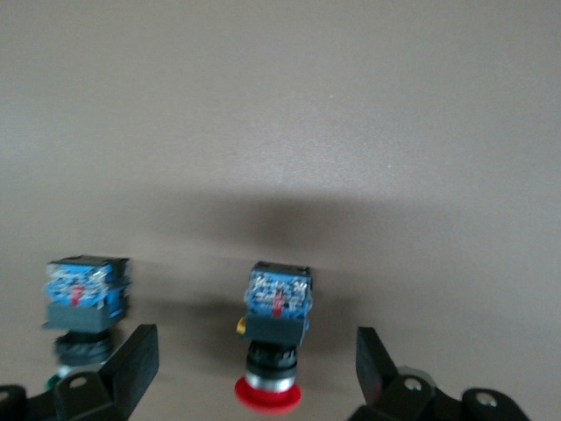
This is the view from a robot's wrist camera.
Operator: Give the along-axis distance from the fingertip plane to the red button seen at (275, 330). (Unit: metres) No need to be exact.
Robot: That'd be 0.02 metres.
